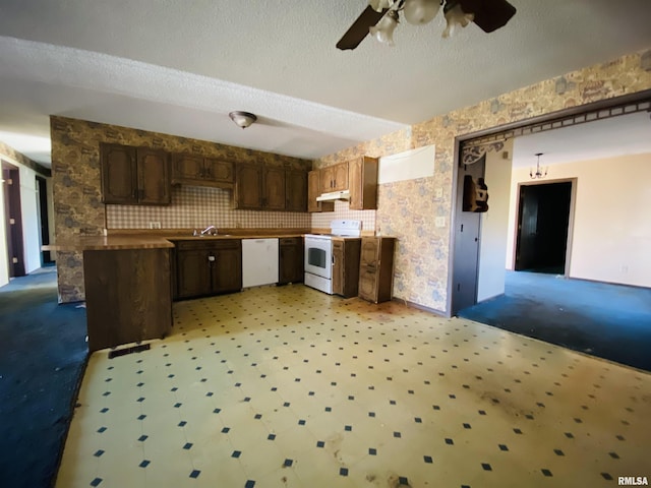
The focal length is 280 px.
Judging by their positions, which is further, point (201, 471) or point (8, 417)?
point (8, 417)

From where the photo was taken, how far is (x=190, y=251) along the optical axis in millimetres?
4184

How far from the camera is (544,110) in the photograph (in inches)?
101

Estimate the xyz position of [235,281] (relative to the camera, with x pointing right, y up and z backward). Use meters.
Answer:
(-1.49, -0.61, -4.57)

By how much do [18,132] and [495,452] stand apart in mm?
6895

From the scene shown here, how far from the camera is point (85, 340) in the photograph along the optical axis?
2695 millimetres

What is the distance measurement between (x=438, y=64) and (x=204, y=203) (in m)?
4.08

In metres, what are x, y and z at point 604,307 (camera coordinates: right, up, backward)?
(3.98, -0.91, -3.94)

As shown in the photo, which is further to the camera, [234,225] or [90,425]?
[234,225]

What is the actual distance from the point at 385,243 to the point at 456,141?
157cm

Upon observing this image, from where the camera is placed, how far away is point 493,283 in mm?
4383

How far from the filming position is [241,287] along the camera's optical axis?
15.3 feet

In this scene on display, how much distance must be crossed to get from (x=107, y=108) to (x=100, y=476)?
3.77 metres

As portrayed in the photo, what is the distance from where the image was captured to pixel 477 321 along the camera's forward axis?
11.1 feet

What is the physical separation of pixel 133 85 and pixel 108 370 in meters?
2.60

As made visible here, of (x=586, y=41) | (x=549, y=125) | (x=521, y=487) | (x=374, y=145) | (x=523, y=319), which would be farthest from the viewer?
(x=374, y=145)

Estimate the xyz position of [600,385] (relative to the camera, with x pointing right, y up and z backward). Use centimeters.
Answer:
(208, -107, -209)

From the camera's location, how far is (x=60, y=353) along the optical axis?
2434 mm

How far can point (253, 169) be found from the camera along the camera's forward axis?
197 inches

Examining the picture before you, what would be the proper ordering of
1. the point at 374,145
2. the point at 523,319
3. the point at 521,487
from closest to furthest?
the point at 521,487
the point at 523,319
the point at 374,145

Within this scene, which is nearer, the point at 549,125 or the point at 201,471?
the point at 201,471

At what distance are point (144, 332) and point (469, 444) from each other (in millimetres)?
2857

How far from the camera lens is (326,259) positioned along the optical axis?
453 cm
